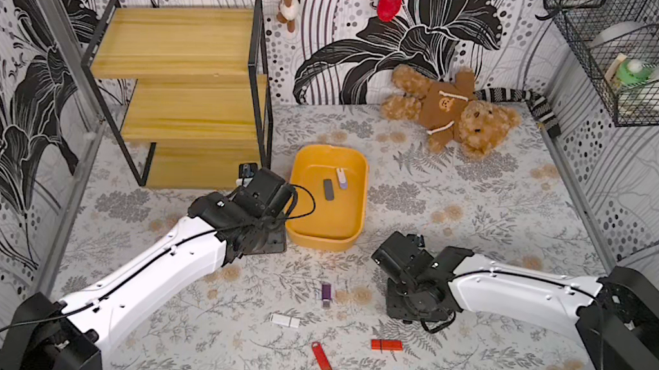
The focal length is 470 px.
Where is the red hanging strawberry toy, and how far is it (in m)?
(388, 4), 0.961 m
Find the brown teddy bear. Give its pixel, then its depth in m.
(449, 111), 1.117 m
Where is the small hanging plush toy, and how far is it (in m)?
(288, 4), 0.947 m
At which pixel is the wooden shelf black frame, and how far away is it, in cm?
(201, 82), 106.1 cm
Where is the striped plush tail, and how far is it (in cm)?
(541, 108), 123.5 cm
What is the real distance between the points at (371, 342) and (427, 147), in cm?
49.1
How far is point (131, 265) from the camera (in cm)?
49.6
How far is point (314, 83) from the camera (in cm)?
122.6
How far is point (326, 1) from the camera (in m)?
1.049
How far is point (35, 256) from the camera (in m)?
0.998
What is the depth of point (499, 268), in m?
0.587
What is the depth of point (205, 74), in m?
0.805
